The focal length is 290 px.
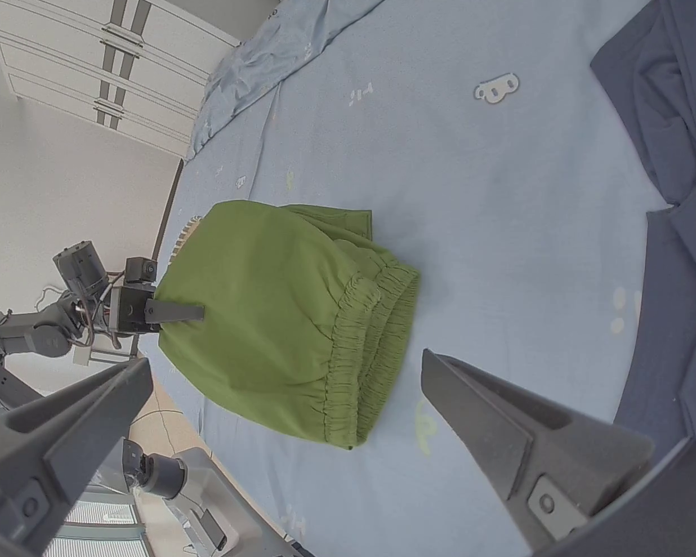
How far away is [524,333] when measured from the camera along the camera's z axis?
234mm

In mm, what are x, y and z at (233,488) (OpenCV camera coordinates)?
(-184, 394, 463)

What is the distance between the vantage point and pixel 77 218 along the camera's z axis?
230.2 centimetres

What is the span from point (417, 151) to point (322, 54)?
415 millimetres

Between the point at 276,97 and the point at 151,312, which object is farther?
the point at 276,97

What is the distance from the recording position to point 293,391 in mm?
275

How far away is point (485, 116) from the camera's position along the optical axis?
278 millimetres

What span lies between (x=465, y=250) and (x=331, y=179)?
0.24 m

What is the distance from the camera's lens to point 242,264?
0.903ft

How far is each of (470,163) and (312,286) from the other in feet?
0.68

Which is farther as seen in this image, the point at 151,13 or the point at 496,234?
the point at 151,13

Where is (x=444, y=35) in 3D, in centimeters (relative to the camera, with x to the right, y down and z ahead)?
(15.3, -32.1, 31.9)

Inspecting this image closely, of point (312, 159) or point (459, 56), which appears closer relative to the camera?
point (459, 56)

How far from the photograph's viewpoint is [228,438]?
1.583 feet

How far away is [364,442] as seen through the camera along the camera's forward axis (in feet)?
1.01

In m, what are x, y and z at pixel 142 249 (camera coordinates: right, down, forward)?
(-2.413, -0.269, 2.906)

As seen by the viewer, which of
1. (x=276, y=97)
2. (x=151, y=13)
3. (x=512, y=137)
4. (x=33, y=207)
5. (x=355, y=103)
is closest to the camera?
(x=512, y=137)

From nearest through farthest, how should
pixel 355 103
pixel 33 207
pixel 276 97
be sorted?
pixel 355 103
pixel 276 97
pixel 33 207

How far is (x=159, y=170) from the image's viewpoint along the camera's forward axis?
9.457ft

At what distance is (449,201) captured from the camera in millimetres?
299

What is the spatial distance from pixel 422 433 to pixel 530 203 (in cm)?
22.9

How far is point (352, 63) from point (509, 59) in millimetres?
302

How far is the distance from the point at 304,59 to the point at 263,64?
180 millimetres
